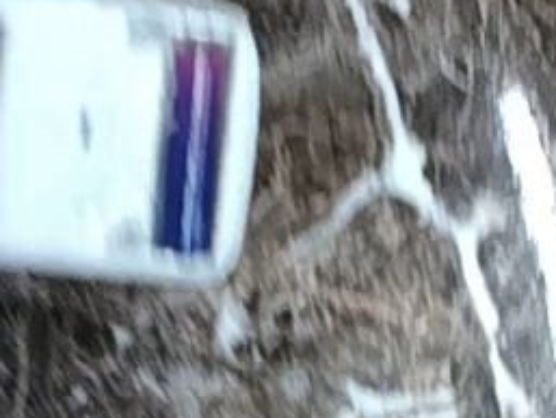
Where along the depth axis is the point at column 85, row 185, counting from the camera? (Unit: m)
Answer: It's 0.136 meters away.
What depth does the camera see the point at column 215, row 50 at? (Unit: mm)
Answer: It's about 143 millimeters away.
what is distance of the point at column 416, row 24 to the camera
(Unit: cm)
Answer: 22.8 centimeters or so.
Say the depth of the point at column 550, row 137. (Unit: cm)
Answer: Roughly 21.5 centimeters.
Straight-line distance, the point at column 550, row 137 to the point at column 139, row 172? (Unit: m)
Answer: 0.133 meters or so.
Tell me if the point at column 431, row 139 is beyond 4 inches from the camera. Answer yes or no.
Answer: Yes
